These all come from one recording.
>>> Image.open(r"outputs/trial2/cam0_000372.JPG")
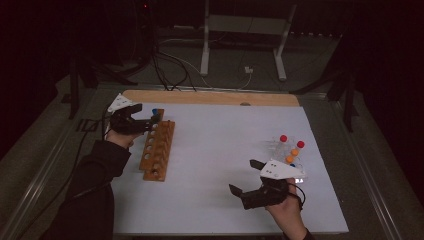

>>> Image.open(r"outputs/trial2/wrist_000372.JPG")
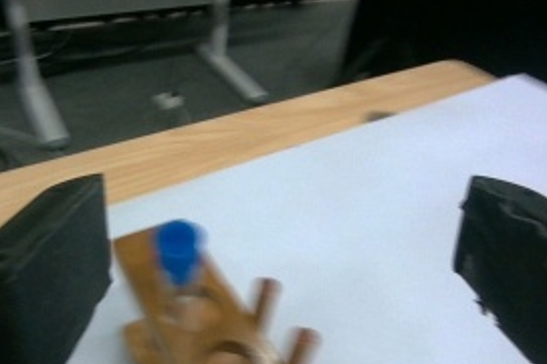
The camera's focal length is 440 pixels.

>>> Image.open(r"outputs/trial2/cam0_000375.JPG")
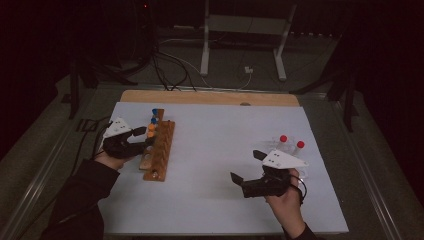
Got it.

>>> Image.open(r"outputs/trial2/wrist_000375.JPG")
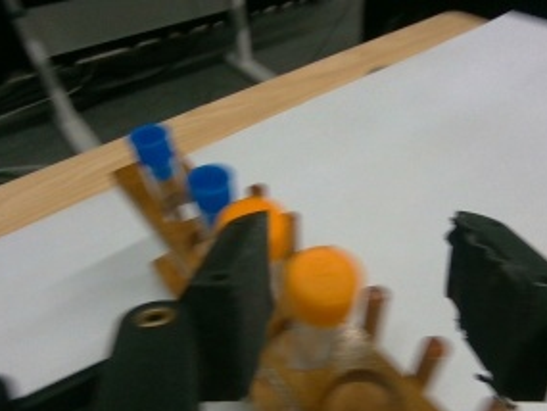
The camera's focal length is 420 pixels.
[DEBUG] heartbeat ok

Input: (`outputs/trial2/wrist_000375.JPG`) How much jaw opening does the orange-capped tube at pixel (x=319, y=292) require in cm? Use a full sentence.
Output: A gripper closing on the orange-capped tube at pixel (x=319, y=292) needs an opening of about 1.6 centimetres.
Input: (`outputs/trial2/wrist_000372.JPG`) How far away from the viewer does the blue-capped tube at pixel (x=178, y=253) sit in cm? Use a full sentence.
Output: The range from the camera to the blue-capped tube at pixel (x=178, y=253) is 14.6 centimetres.
